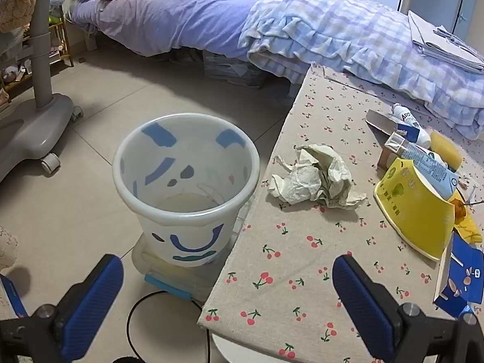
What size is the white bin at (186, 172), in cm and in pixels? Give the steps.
True size ~ 20.7 cm
Edge pixels: (157, 118), (228, 240)
Size in pixels = sqrt((228 - 157)**2 + (240 - 118)**2) = 141 px
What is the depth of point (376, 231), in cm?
24.4
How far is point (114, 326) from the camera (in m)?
0.424
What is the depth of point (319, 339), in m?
0.169
